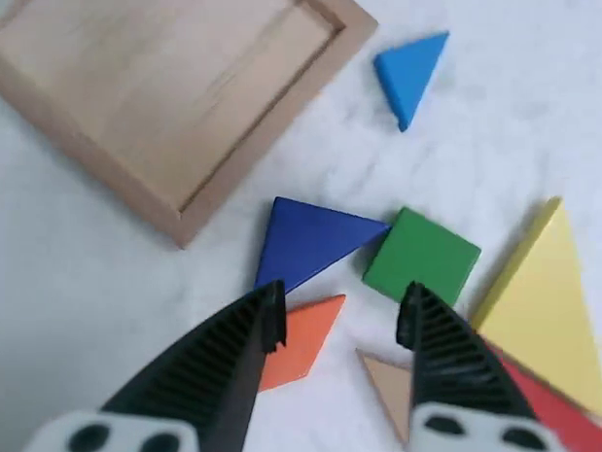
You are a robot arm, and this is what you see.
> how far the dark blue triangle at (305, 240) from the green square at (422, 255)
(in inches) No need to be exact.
About 2in
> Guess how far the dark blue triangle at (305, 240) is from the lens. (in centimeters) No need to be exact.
About 17cm
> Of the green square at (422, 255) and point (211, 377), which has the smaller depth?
Point (211, 377)
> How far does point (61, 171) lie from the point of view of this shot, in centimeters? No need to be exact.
About 17cm
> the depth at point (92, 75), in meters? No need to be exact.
About 0.18m
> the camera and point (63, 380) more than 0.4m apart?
No
